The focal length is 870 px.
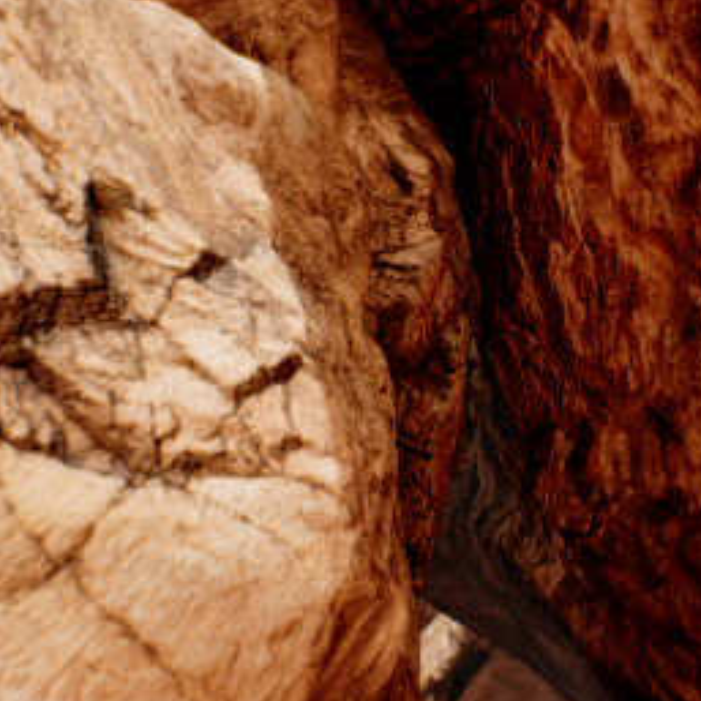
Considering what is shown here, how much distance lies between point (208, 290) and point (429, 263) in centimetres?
869

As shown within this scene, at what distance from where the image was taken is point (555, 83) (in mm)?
14420

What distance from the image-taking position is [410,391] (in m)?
16.3

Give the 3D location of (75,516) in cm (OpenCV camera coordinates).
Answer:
(-151, 92, 561)

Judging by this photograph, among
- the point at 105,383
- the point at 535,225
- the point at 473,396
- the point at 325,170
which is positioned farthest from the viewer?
the point at 473,396

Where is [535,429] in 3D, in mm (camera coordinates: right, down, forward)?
(3836, 1561, 17531)

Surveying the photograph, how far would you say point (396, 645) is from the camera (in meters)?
7.29

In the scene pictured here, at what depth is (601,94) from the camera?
13.4 m

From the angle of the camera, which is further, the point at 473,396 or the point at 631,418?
the point at 473,396

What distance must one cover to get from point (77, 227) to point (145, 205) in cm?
80

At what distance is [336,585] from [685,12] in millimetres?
9539

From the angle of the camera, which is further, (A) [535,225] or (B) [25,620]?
(A) [535,225]

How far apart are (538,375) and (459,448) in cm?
288

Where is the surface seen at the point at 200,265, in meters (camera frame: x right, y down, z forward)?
(-1.13, -0.71, 7.30)

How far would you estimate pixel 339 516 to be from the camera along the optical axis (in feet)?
22.5

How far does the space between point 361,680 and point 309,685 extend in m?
0.75

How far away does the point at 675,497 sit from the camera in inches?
547

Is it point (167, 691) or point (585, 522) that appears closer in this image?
point (167, 691)

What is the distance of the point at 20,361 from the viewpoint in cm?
585

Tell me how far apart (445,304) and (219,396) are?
10.6 m

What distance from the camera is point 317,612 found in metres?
6.48

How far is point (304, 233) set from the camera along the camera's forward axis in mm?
10905

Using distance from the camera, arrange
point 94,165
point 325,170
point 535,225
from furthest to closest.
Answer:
1. point 535,225
2. point 325,170
3. point 94,165
